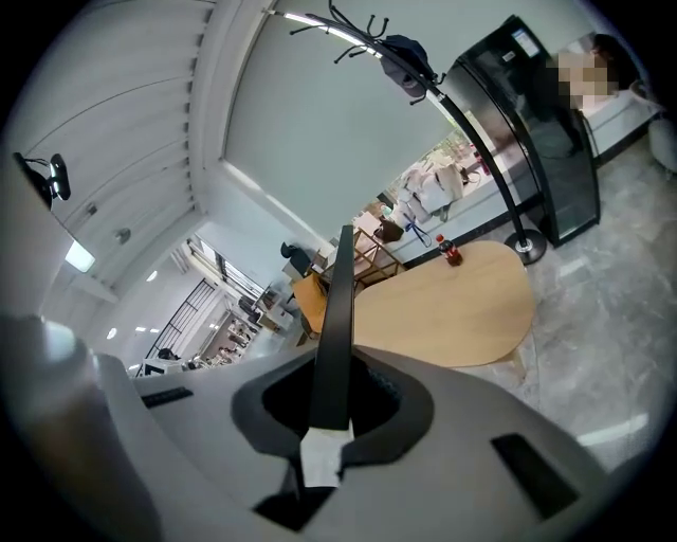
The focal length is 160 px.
Looking through the camera, the point at (374,278) is about 1.9 metres away.
The scene depth at the point at (363,240) is 1.7 metres.
When the point at (287,169) and the point at (274,317) are compared by camera distance, the farther is the point at (274,317).
